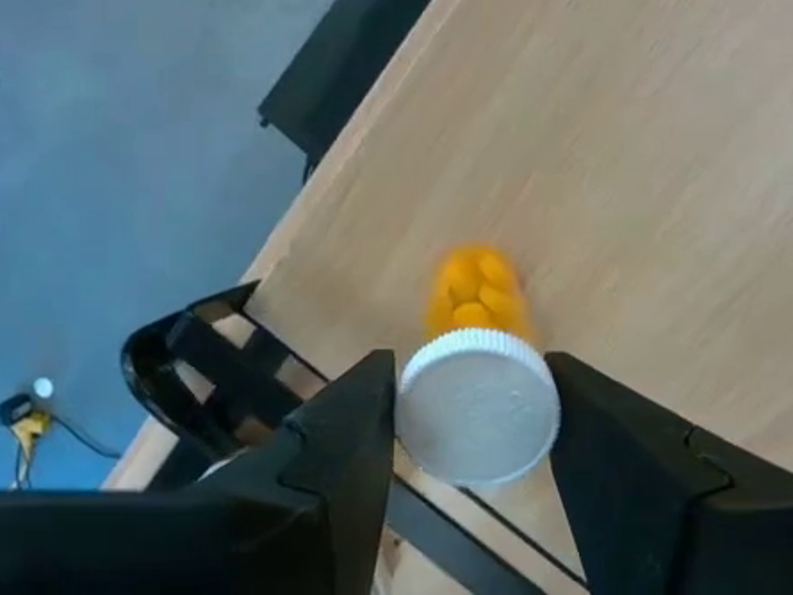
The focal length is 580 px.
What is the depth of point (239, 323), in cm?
15.9
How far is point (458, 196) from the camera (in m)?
0.147
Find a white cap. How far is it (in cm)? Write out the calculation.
Pixel: (480, 405)
Edges: (477, 328), (477, 485)
Apparent span = 485 - 328 = 157 px
Real span ≈ 2.6 cm
Depth = focal length * real span / apparent span = 580 * 2.6 / 157 = 9.6 cm
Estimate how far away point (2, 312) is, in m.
1.399
